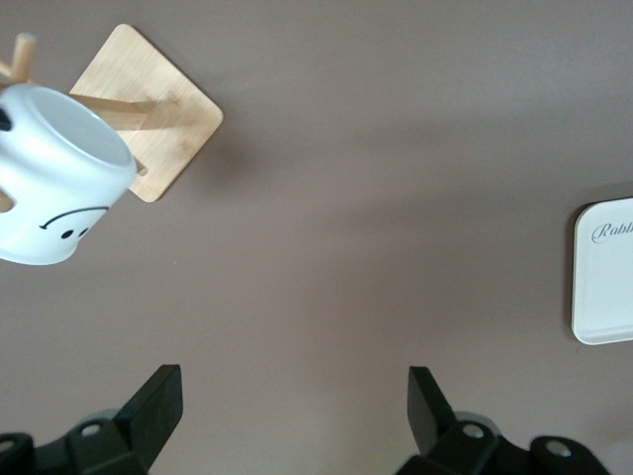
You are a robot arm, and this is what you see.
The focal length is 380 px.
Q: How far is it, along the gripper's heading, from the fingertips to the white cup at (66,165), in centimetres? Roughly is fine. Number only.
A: 7
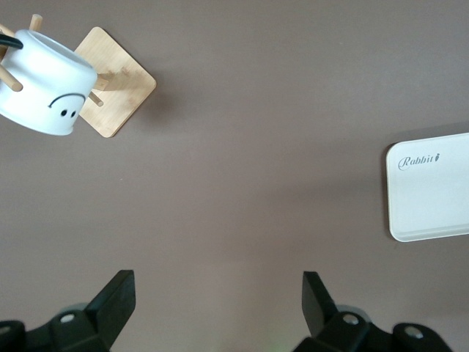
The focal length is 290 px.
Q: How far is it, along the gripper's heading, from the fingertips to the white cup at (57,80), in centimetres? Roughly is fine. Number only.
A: 16
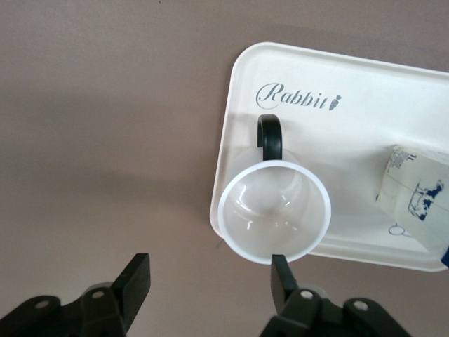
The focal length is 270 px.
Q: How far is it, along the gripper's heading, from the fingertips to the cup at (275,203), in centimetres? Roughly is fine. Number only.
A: 15
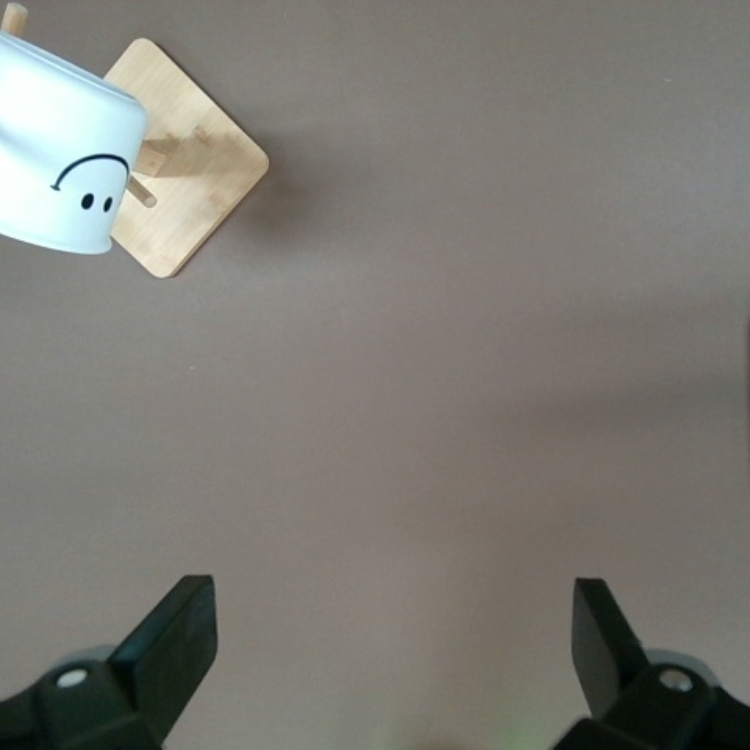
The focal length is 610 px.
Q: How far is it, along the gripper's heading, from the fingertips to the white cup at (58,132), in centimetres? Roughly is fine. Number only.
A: 15
